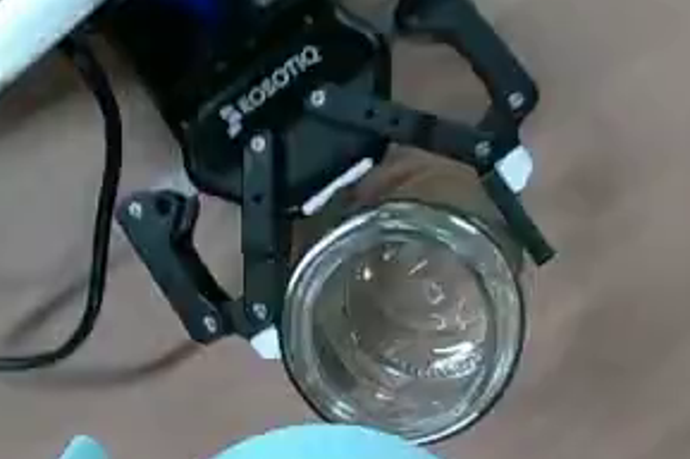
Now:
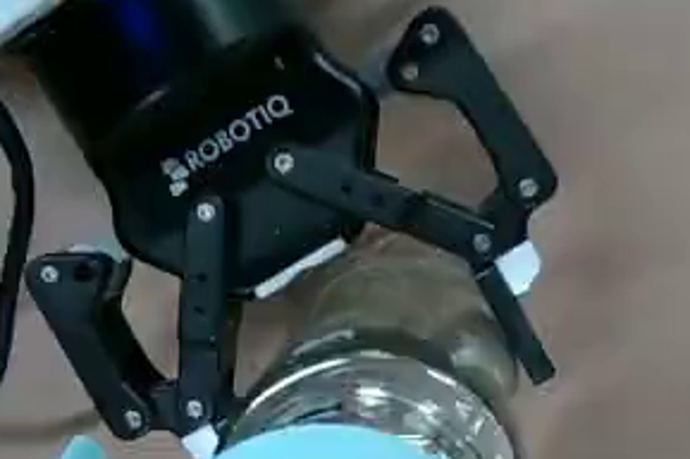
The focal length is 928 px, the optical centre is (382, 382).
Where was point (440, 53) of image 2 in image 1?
[435, 0]
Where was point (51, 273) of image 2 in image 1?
[137, 209]
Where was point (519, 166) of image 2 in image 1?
[506, 83]
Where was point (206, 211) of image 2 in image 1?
[258, 143]
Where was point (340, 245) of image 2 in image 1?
[368, 164]
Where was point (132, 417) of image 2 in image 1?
[209, 322]
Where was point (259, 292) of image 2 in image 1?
[305, 210]
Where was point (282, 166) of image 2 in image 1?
[317, 101]
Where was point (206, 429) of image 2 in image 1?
[270, 328]
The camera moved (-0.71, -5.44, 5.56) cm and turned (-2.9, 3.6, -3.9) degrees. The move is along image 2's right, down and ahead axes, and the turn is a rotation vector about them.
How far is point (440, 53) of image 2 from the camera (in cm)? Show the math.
In image 1: (435, 0)
Lens distortion: small
Corrected for the turn = (435, 0) rotated by (2.9, -3.6, 3.9) degrees = (405, -52)
Parallax in y = -52 − 53 = -105 px
Pixels from centre = -52 − 382 = -434 px
Depth = (focal length × move down − pixels from centre × move ahead) ÷ parallax = (928 × (-5.44) − (-434) × 5.56) ÷ (-105) = (-5048.32 − (-2413.04)) ÷ (-105) = -2635.28 ÷ (-105) = 25.1 cm
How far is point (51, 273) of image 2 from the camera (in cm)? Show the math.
In image 1: (137, 209)
Lens distortion: small
Corrected for the turn = (137, 209) rotated by (2.9, -3.6, 3.9) degrees = (85, 137)
Parallax in y = 137 − 273 = -136 px
Pixels from centre = 137 − 382 = -245 px
Depth = (focal length × move down − pixels from centre × move ahead) ÷ parallax = (928 × (-5.44) − (-245) × 5.56) ÷ (-136) = (-5048.32 − (-1362.2)) ÷ (-136) = -3686.12 ÷ (-136) = 27.1 cm
